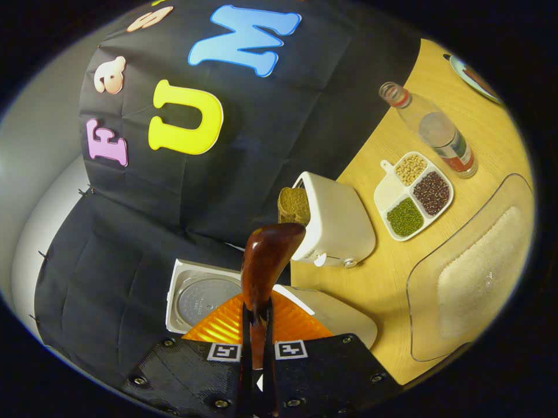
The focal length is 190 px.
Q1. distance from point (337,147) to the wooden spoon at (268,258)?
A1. That's roughly 643 millimeters.

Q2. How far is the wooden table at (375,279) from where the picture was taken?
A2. The camera is 340 millimeters from the wooden table at (375,279).

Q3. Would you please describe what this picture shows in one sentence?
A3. A gripper holds a glossy brown utensil in front of a light wooden table with a white toaster, a divided dish of beans and a clear bottle, beside a black cloth decorated with colourful letters.

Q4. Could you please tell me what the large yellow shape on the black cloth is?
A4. A letter U

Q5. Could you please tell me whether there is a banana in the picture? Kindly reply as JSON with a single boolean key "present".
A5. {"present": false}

